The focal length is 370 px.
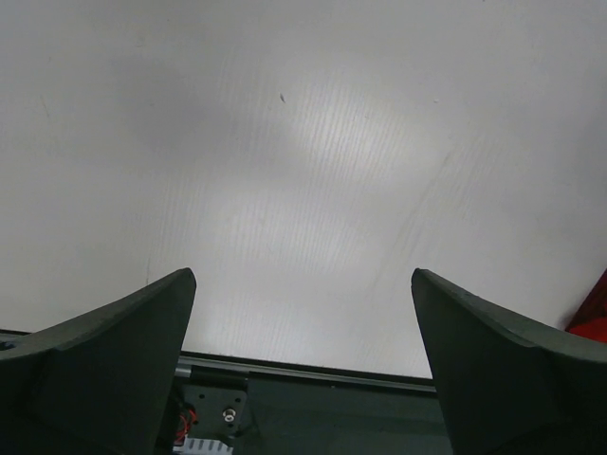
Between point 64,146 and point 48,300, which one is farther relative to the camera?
point 48,300

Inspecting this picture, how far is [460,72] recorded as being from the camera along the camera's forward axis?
0.310 meters

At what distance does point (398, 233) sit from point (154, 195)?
0.757ft

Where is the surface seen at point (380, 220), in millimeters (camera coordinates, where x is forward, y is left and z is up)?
(358, -81, 18)

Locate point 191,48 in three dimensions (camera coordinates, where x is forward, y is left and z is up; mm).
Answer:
(280, 80, 145)

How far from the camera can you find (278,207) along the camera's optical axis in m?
0.341

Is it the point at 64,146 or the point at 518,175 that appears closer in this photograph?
the point at 64,146

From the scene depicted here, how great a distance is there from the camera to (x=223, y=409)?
0.428 meters

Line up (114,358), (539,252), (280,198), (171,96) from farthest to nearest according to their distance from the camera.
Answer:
(539,252)
(280,198)
(171,96)
(114,358)

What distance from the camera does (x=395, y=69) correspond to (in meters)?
0.303

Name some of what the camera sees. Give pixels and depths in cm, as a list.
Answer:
- red t-shirt (593, 307): 42.6 cm

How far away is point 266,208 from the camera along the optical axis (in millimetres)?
340

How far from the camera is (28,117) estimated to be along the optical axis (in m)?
0.286

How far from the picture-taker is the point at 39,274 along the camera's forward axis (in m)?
0.341

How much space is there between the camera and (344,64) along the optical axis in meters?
0.297

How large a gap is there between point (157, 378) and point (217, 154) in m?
0.231

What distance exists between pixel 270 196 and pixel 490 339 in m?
0.266

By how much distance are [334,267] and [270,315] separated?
0.083 meters
